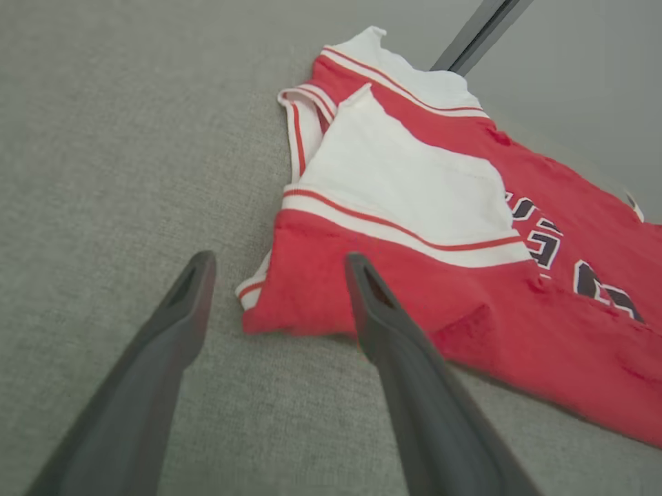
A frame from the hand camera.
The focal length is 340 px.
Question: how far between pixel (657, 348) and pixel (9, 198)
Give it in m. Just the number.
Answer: 0.376

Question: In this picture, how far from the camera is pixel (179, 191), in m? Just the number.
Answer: 0.156

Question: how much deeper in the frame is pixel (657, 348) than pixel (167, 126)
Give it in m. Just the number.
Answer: 0.067

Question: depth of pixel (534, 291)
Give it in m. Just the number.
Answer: 0.212

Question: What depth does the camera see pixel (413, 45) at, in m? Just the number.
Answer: 0.614

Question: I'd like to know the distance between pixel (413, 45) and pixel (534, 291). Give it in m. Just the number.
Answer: 0.563

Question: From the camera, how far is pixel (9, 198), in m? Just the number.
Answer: 0.121

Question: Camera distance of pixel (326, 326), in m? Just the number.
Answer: 0.141

